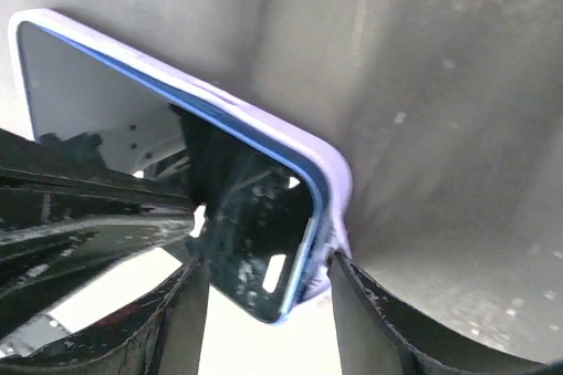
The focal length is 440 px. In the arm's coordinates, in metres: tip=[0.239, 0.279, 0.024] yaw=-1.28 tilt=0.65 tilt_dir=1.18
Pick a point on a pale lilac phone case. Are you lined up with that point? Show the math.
Pale lilac phone case: pixel (334, 189)
Spot straight below the gripper: (272, 264)
Gap right in the image ≈ 0.019 m
Gap up in the image ≈ 0.032 m
Image right, in the arm's axes = (cos(yaw), sin(yaw)) = (cos(-1.28), sin(-1.28)) = (0.287, -0.958)
Image up, in the arm's axes = (-sin(yaw), cos(yaw)) = (0.958, 0.287)
Move = gap right × image right + gap up × image up = 0.019 × (0.287, -0.958) + 0.032 × (0.958, 0.287) = (0.036, -0.009) m
Goal = tip + move = (0.239, 0.279) + (0.036, -0.009) = (0.275, 0.270) m
Length of the move = √(0.036² + (-0.009)²) = 0.037 m
Lined up (within 0.02 m)? 0.037 ≥ 0.02, so no
